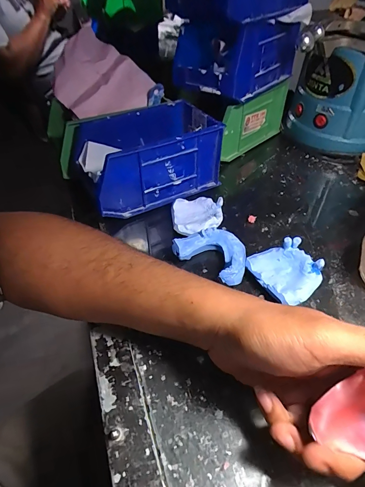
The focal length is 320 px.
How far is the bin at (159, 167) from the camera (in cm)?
40.9
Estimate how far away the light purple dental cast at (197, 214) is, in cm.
37.6
